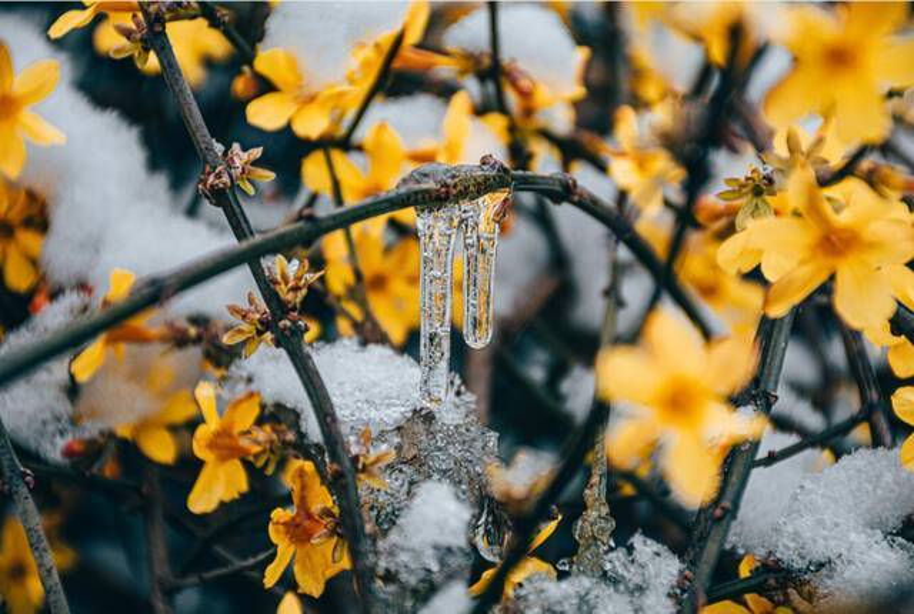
Which one is more in the foreground, the thin branch located at (867, 387) or the yellow flower located at (679, 401)?
The yellow flower

Does the yellow flower located at (679, 401) have a width larger than 1.2 cm?
Yes

